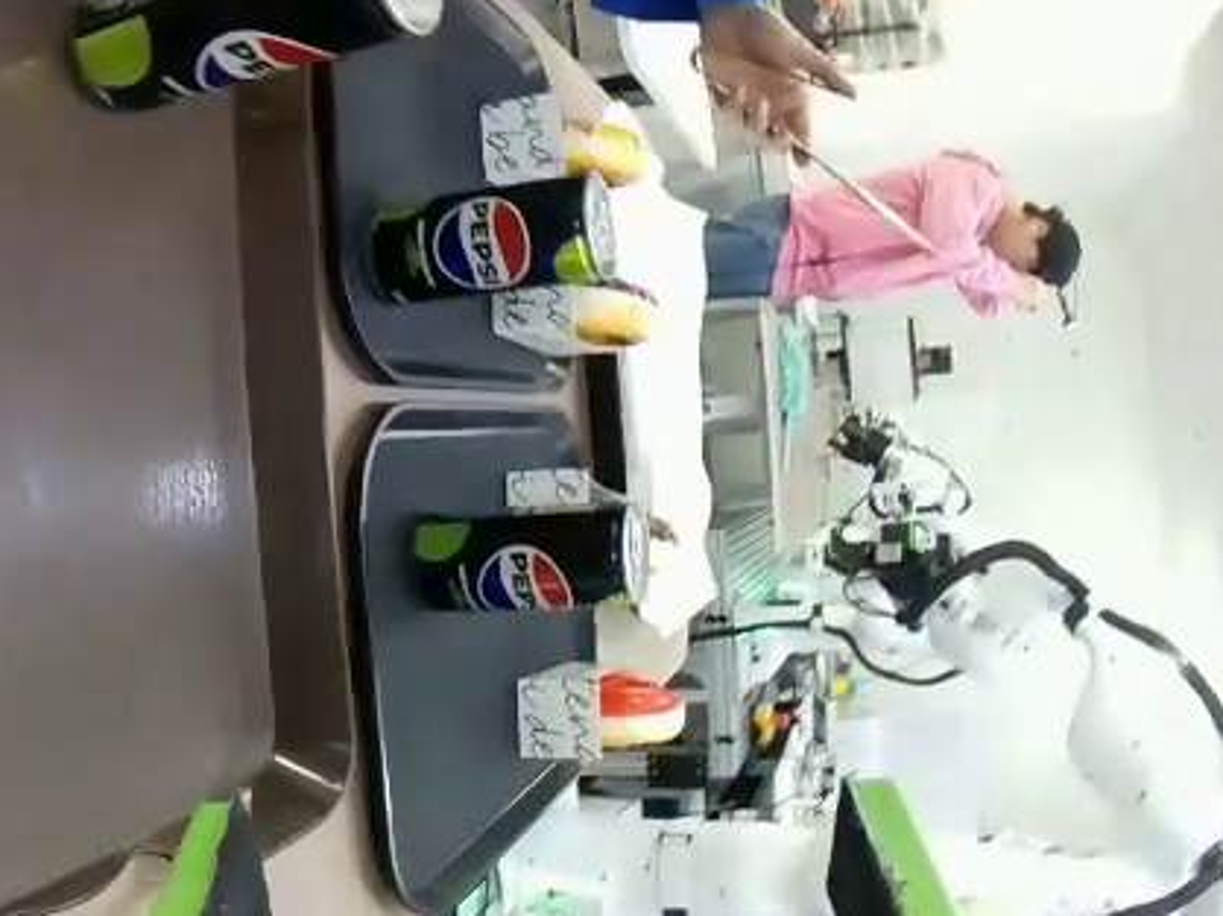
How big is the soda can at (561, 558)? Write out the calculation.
True span ≈ 11.9 cm
Opposite edges: (417, 567), (648, 553)
Apparent span = sqrt((648 - 417)^2 + (567 - 553)^2) = 231 px
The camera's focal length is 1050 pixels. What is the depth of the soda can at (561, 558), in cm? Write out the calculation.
Distance = focal length * true span / apparent span = 1050 * 11.9 / 231 = 54.1 cm
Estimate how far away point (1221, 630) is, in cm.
391.8
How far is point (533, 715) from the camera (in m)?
0.673
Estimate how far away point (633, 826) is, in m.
1.182
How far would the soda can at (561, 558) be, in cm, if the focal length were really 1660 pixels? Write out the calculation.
Distance = focal length * true span / apparent span = 1660 * 11.9 / 231 = 85.5 cm
